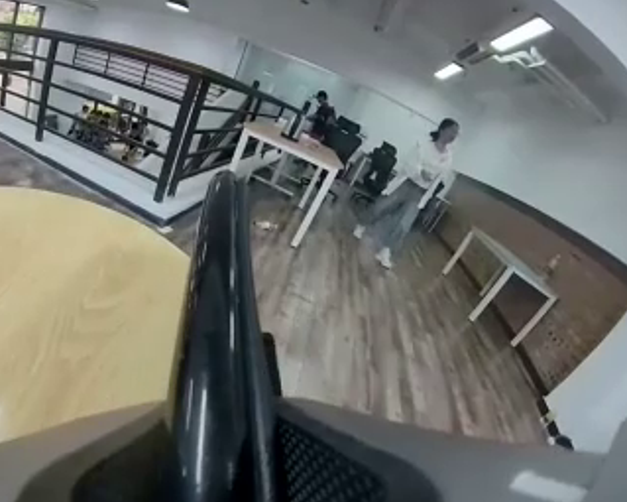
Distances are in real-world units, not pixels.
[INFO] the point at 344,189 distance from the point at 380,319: 359 cm.
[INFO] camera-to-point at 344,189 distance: 537 cm.
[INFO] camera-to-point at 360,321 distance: 200 cm.
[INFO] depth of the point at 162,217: 168 cm.
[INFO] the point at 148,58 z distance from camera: 141 cm.
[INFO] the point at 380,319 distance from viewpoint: 215 cm.
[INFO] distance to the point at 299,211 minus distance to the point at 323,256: 74 cm.
